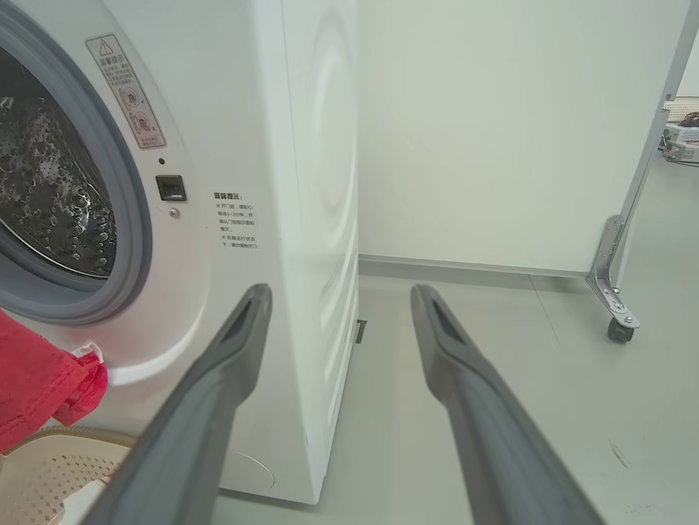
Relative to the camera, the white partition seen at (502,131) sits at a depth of 74.4 cm.
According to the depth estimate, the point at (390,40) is 68.4 cm from the camera.
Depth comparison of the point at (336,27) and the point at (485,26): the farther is the point at (485,26).
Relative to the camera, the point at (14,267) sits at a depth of 39.4 cm.
